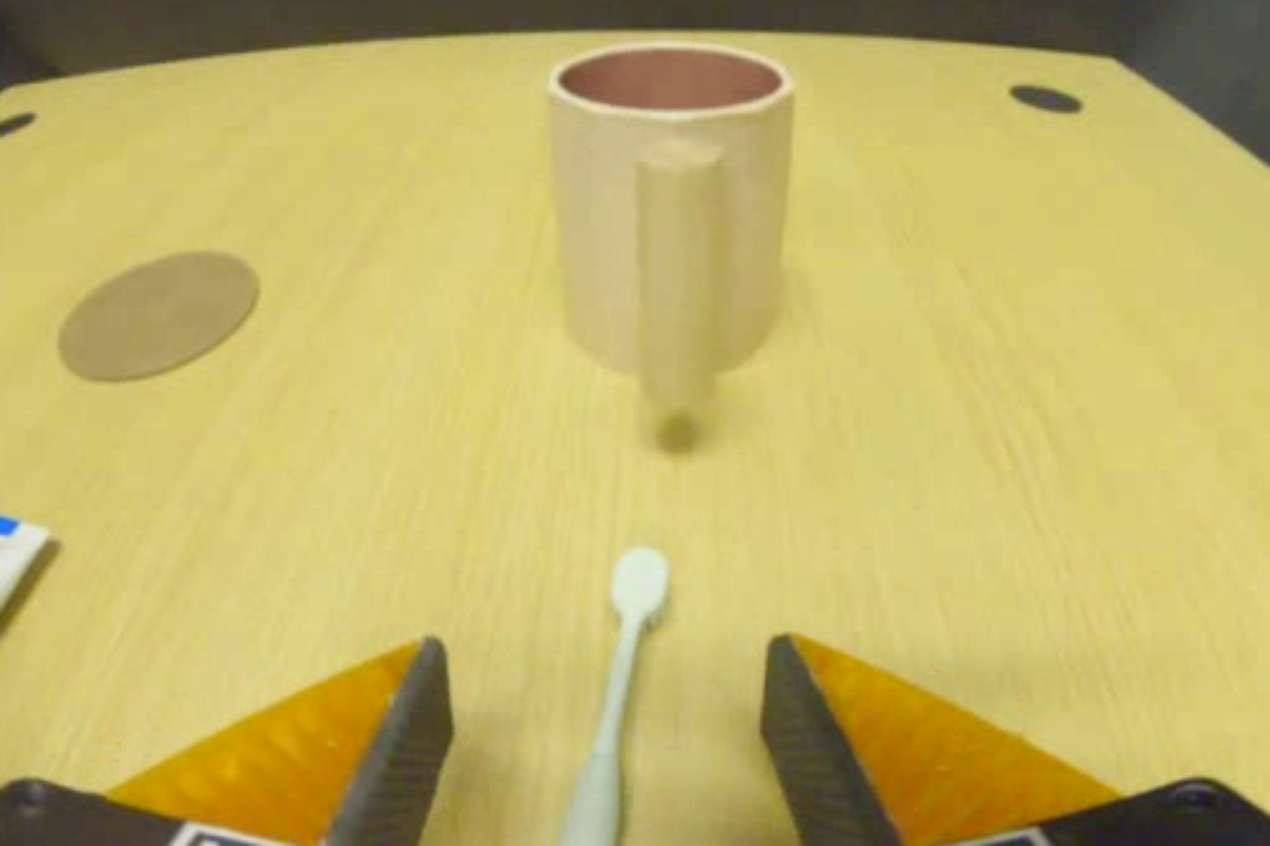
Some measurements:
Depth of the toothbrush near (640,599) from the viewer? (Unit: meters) I'd estimate 0.199 meters.
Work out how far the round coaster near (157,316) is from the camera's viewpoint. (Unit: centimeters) The round coaster near (157,316) sits about 32.5 centimeters away.
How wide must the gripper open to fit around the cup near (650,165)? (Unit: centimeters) 7.5 centimeters or so.
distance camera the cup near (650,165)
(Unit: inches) I'd say 8.4 inches.
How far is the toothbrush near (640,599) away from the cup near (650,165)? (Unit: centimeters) Approximately 12.9 centimeters.
